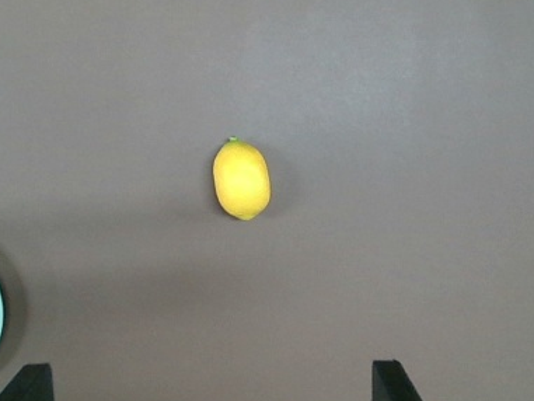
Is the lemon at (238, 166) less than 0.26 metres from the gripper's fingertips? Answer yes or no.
no
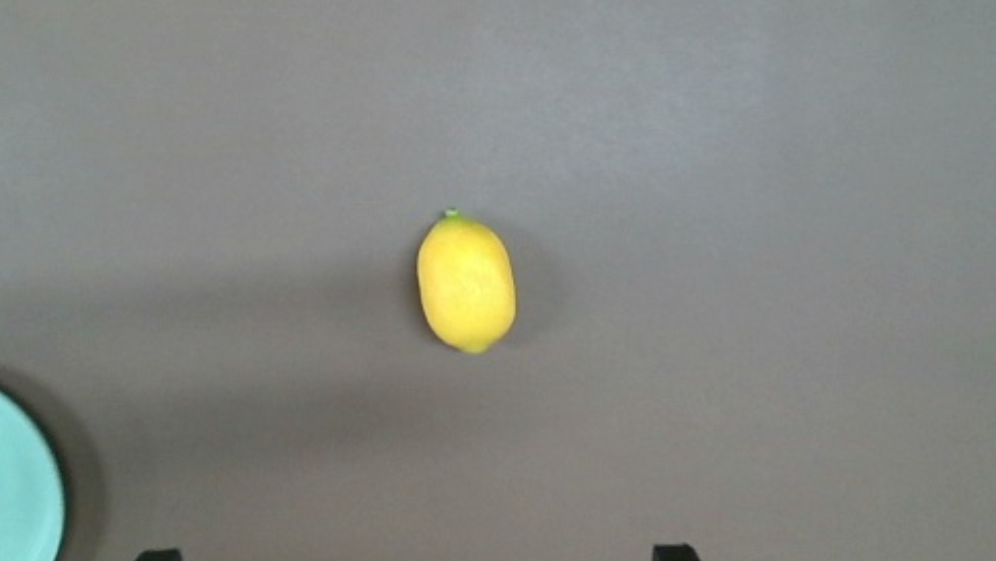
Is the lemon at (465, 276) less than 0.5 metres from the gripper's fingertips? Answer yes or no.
yes
